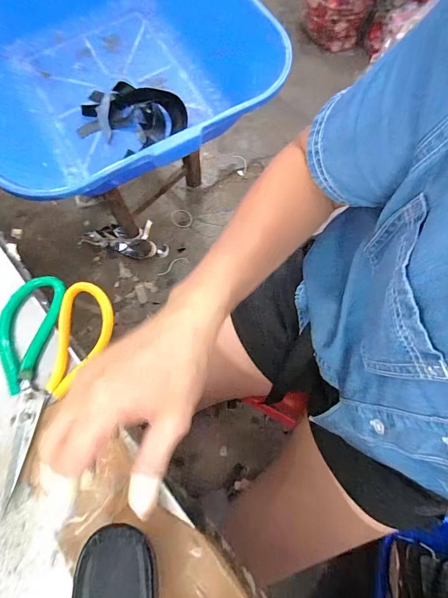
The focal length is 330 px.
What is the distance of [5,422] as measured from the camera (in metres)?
0.297

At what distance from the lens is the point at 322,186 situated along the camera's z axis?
0.268m

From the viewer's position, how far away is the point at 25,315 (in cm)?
38.4

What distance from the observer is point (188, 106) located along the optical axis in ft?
2.083

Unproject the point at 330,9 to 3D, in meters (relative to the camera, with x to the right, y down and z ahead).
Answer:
(0.391, -1.067, 1.082)

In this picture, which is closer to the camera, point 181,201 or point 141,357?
point 141,357

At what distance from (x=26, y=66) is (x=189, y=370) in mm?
814

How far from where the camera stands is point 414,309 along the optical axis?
181mm

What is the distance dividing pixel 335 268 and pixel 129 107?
555mm

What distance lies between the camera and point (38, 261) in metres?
1.048

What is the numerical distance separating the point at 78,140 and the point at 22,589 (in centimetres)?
66.3

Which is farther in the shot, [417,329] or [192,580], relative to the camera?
[192,580]

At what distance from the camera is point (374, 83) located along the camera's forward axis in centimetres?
19.3

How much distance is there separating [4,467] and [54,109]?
25.88 inches

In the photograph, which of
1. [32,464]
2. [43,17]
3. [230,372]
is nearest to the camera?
[32,464]

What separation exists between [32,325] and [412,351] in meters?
0.383

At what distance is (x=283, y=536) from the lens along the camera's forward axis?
0.500 meters

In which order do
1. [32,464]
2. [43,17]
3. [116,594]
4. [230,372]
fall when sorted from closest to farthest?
[116,594] → [32,464] → [230,372] → [43,17]

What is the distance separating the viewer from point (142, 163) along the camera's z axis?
44.1 cm

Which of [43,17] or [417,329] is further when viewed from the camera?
[43,17]

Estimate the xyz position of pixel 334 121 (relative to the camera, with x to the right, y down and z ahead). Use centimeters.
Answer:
(8.3, -13.5, 23.4)

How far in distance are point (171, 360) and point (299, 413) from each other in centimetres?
40.1

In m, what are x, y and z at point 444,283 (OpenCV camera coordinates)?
(0.108, -0.010, 0.168)
